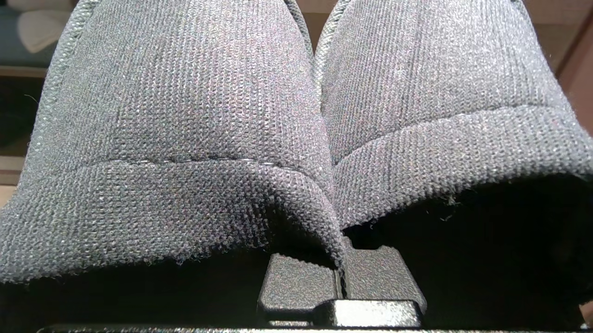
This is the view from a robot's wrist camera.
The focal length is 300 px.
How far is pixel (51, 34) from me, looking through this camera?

75 cm

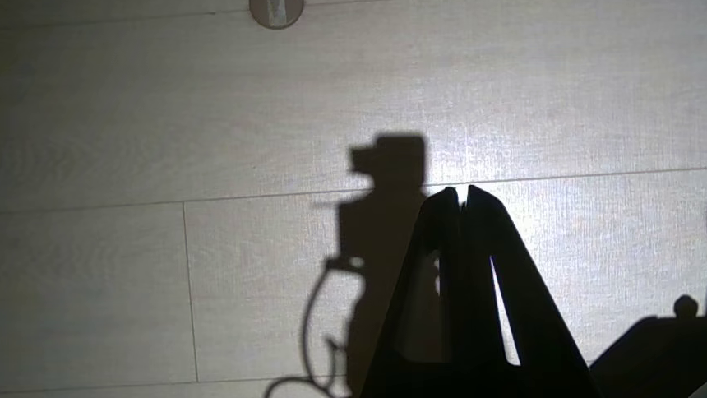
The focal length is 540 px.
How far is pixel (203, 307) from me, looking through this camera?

60 cm

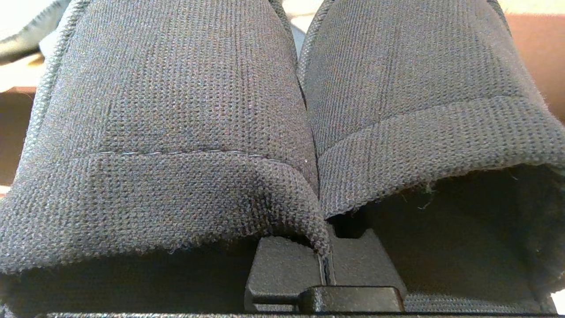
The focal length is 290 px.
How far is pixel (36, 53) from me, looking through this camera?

68 cm

